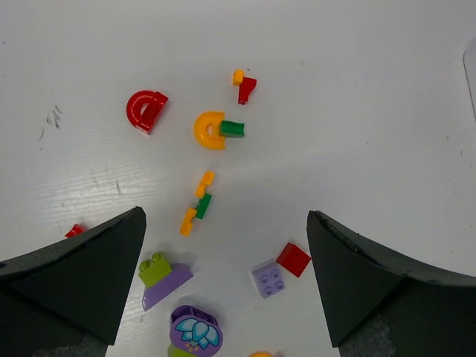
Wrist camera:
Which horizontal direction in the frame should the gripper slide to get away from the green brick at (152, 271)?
Right
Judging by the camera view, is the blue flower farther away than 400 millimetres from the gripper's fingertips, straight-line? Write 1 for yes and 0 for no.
0
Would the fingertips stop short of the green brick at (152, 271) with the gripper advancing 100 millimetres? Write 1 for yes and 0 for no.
0
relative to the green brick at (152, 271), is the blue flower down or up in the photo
Down
